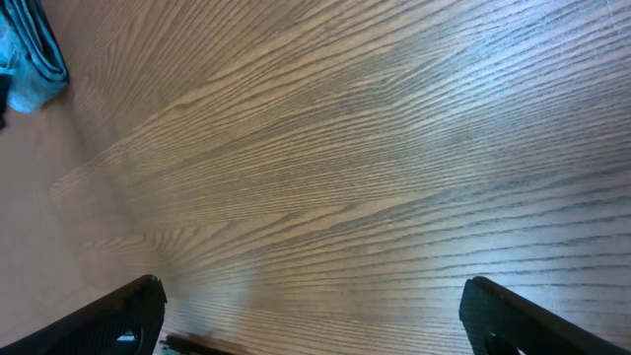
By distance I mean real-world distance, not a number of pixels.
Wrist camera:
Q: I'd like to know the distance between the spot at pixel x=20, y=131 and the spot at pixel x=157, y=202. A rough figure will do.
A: 613 millimeters
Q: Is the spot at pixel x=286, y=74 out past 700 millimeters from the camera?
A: no
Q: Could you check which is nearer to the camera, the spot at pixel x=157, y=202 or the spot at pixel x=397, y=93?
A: the spot at pixel x=397, y=93
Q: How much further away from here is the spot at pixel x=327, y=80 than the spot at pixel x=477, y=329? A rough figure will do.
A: 178 millimeters
